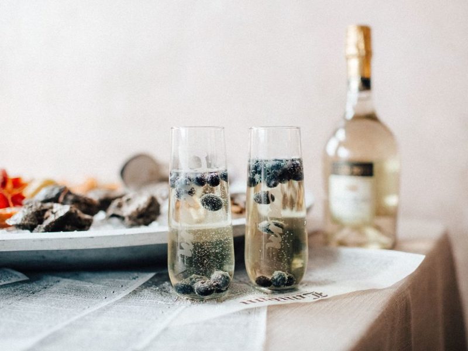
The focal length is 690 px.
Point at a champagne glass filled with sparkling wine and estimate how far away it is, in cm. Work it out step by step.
Location: (199, 214)
Edge pixels: (197, 127), (202, 299)
Apparent size = sqrt((202 - 197)^2 + (299 - 127)^2) = 172 px
Physical size ≈ 17.5 cm
Distance = focal length * physical size / apparent size = 690 * 17.5 / 172 = 70.2 cm
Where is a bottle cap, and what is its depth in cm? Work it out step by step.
Location: (359, 53)
Edge pixels: (357, 24), (361, 89)
Apparent size = sqrt((361 - 357)^2 + (89 - 24)^2) = 65 px
Physical size ≈ 8.2 cm
Distance = focal length * physical size / apparent size = 690 * 8.2 / 65 = 87.0 cm
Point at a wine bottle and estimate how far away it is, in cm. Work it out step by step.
Location: (360, 162)
Edge pixels: (357, 25), (362, 246)
Apparent size = sqrt((362 - 357)^2 + (246 - 25)^2) = 221 px
Physical size ≈ 28.8 cm
Distance = focal length * physical size / apparent size = 690 * 28.8 / 221 = 89.9 cm
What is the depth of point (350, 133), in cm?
90.3
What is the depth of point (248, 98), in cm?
115.5
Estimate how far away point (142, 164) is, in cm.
107.2
